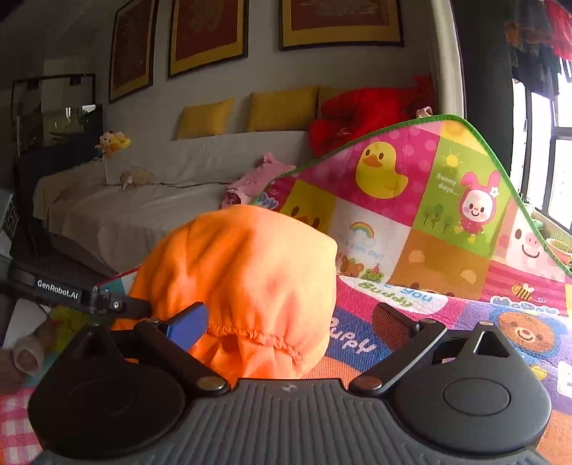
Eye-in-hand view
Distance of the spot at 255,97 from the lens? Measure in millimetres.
~1348 millimetres
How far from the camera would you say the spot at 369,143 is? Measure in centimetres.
~53 centimetres
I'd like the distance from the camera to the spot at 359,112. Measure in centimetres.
~92 centimetres
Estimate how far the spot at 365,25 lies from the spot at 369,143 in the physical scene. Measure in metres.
~1.06 metres
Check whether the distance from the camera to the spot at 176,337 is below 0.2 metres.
yes
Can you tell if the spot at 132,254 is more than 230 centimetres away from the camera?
no
